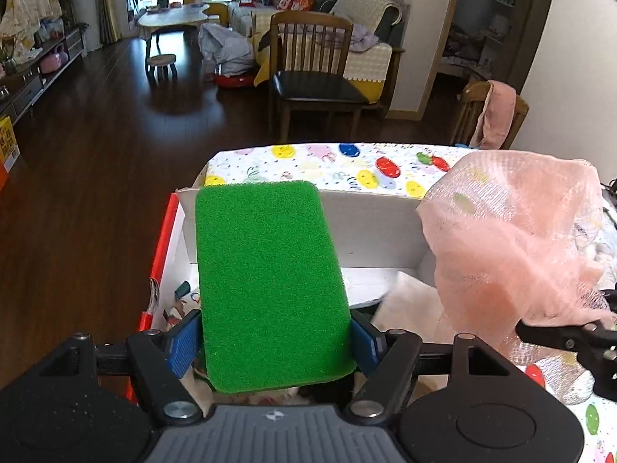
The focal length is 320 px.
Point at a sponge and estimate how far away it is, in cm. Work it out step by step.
Location: (269, 284)
Opposite edges: (199, 292), (342, 277)
Size in pixels = √((342 − 199)² + (292 − 277)²) = 144 px
Physical size ≈ 6.3 cm
Distance from the camera = focal length × physical size ÷ size in pixels = 320 × 6.3 ÷ 144 = 14.0 cm
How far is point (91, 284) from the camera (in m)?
1.132
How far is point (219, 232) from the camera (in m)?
0.148
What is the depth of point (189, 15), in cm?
251.1
